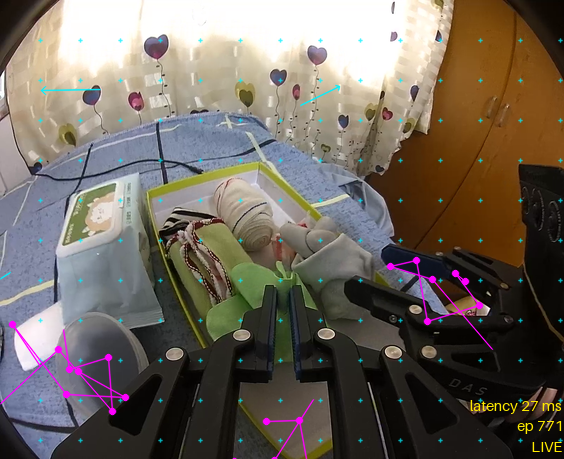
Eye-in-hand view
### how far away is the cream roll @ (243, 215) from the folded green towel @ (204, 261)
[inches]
2.6 inches

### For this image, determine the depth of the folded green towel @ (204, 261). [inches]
5.3 inches

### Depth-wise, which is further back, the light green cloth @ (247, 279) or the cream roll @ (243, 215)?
The cream roll

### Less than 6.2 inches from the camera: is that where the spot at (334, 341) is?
Yes

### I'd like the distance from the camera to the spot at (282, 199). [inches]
10.4 inches

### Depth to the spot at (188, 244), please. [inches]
5.6 inches

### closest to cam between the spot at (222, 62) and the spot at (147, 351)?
The spot at (147, 351)

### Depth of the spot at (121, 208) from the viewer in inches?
5.6 inches

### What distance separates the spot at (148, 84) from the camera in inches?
13.1 inches

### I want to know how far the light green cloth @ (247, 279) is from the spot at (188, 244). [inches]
1.9 inches

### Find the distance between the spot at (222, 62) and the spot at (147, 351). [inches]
21.9 inches

